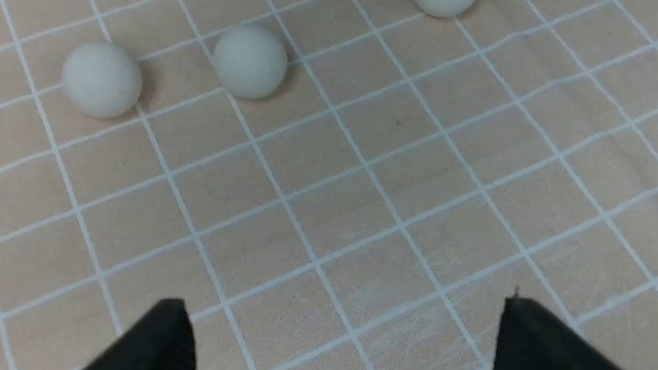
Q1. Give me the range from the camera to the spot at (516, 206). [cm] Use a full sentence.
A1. The spot at (516, 206) sits 36.8 cm from the camera.

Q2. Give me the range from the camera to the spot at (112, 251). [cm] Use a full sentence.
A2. The spot at (112, 251) sits 35.2 cm from the camera.

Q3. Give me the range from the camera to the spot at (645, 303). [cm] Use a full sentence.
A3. The spot at (645, 303) sits 34.5 cm from the camera.

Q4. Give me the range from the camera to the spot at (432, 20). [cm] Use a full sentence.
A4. The spot at (432, 20) sits 42.6 cm from the camera.

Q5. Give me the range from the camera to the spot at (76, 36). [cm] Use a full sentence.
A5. The spot at (76, 36) sits 41.4 cm from the camera.

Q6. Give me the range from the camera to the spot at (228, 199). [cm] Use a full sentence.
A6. The spot at (228, 199) sits 36.6 cm from the camera.

